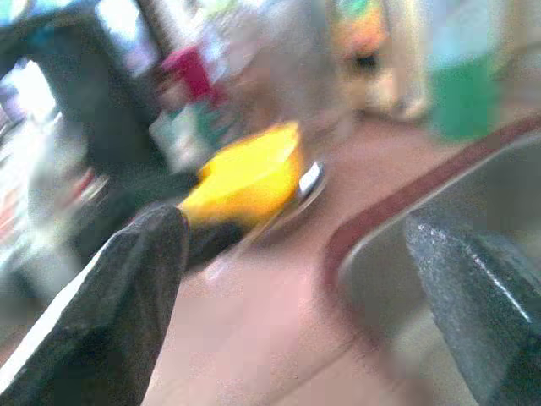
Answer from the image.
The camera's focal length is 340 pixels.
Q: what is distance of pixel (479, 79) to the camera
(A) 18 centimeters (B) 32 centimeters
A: (B) 32 centimeters
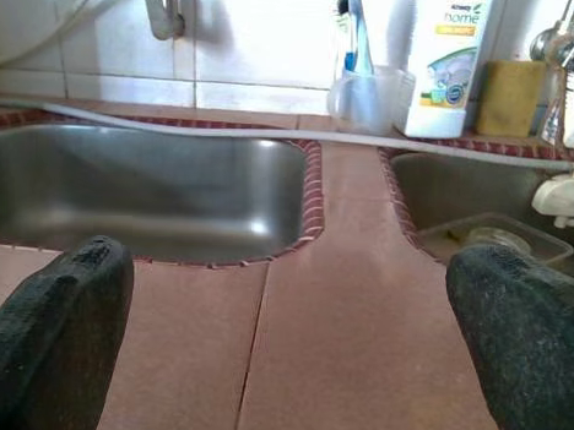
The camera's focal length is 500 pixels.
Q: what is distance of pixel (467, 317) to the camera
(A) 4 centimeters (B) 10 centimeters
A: (B) 10 centimeters
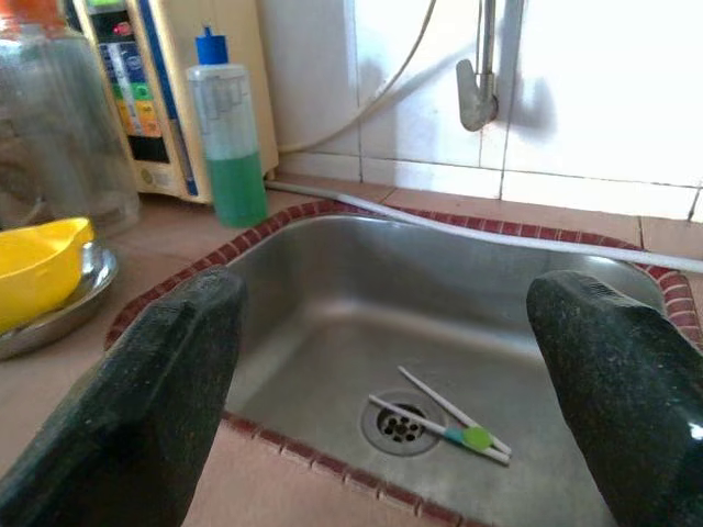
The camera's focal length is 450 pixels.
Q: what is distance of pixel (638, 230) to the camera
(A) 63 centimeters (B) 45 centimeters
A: (B) 45 centimeters
